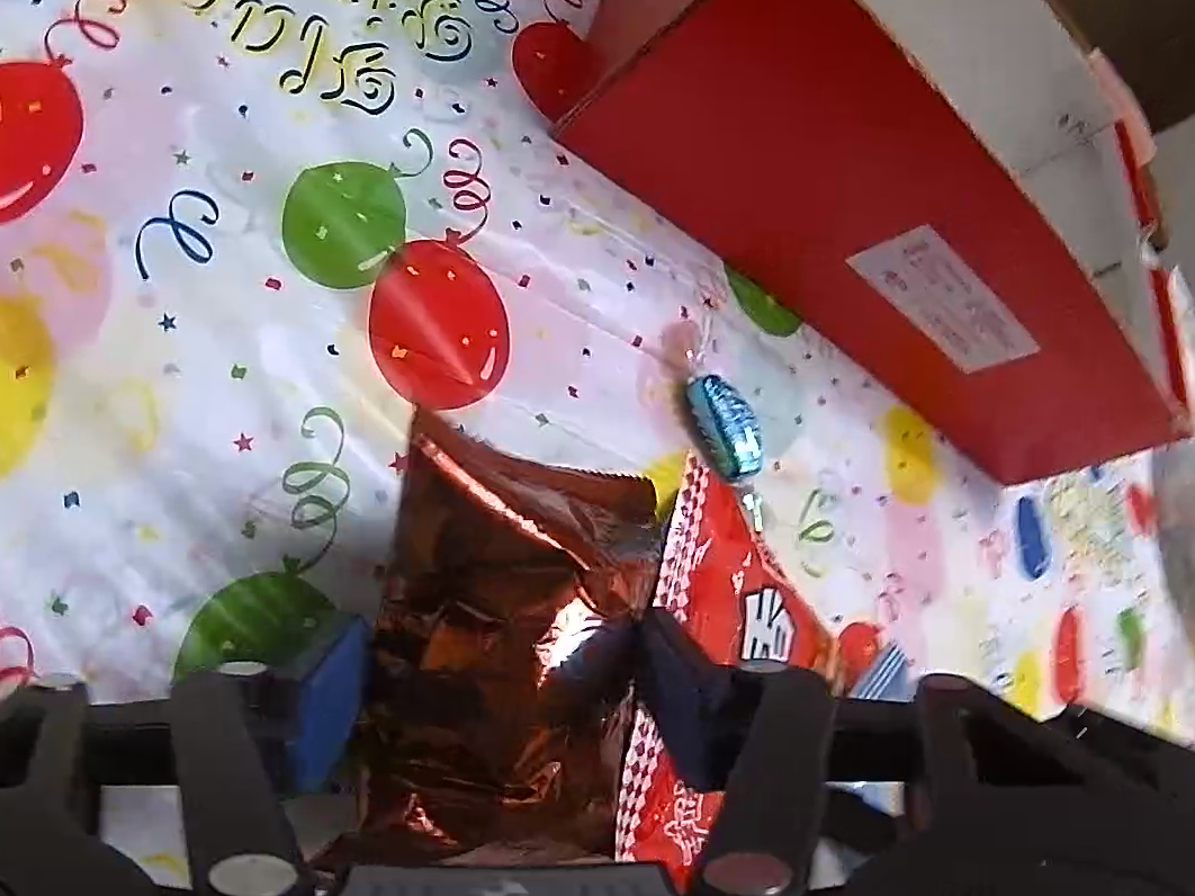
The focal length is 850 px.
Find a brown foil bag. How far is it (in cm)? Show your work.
Location: (511, 611)
Edge pixels: (375, 639), (628, 692)
Size in pixels = sqrt((628 - 375)^2 + (692 - 639)^2) = 258 px
Real size: about 4.4 cm
Depth = focal length * real size / size in pixels = 850 * 4.4 / 258 = 14.5 cm
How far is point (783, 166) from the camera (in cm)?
23.8
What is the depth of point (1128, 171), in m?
0.344
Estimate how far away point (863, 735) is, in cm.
8.7
